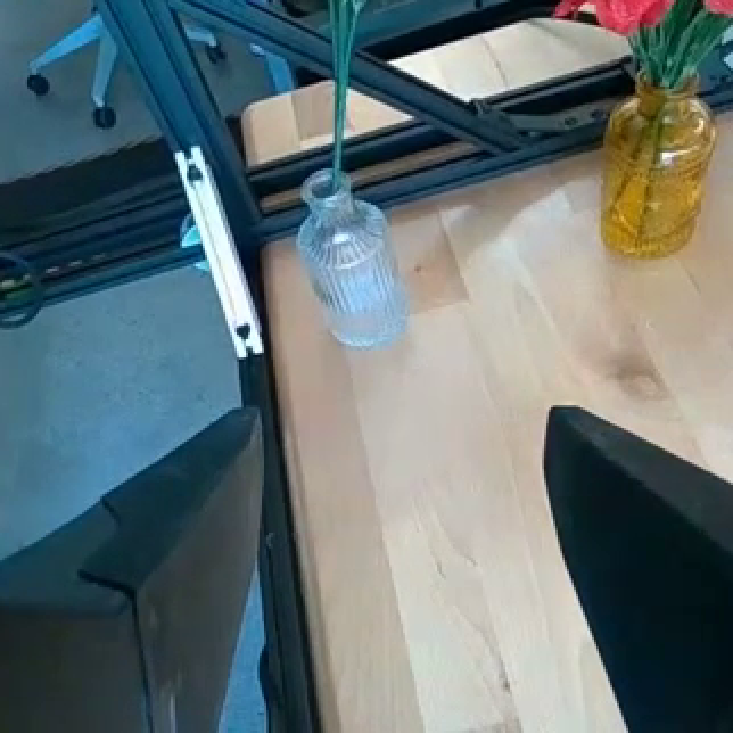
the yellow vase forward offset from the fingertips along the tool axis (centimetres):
35.7
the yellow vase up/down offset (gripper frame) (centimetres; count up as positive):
0.7
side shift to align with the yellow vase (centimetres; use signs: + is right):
18.6
